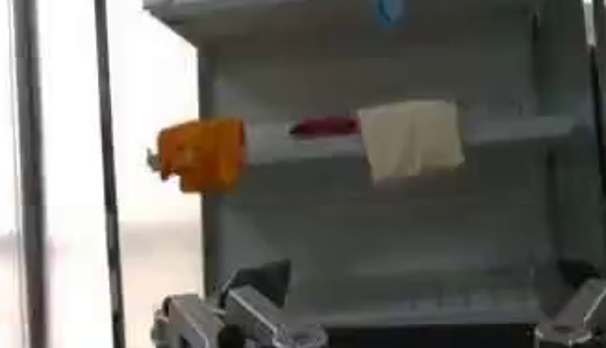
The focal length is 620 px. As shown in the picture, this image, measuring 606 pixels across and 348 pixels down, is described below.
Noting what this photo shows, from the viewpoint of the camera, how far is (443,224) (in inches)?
60.59

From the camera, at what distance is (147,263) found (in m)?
1.974

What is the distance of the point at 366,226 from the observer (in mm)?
1588

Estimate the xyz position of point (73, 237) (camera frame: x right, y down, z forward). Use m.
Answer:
(-0.705, 0.196, 2.059)

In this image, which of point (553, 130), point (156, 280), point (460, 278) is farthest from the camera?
point (156, 280)

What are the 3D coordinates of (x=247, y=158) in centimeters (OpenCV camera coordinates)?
(-11.0, -3.4, 131.4)

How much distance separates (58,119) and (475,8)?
1.376 meters

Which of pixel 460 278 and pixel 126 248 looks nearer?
pixel 460 278

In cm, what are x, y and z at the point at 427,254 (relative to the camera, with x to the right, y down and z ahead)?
(31.9, 20.5, 155.0)

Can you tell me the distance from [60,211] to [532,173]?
4.787 ft

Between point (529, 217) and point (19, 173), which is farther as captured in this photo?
point (19, 173)

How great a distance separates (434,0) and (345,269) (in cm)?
71.0

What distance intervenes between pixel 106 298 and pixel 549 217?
1351 mm

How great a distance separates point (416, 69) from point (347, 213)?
41.8cm

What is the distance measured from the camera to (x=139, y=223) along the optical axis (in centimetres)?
198.3

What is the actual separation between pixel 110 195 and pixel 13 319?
1.098 m

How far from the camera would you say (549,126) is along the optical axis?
1.166 metres

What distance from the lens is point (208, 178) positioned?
1.291m

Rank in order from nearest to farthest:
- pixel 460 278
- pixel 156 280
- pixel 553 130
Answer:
pixel 553 130 < pixel 460 278 < pixel 156 280

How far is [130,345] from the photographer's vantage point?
198.9cm

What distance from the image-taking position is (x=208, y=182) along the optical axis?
1293mm

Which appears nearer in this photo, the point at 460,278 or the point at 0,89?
the point at 460,278

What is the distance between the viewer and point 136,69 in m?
1.996
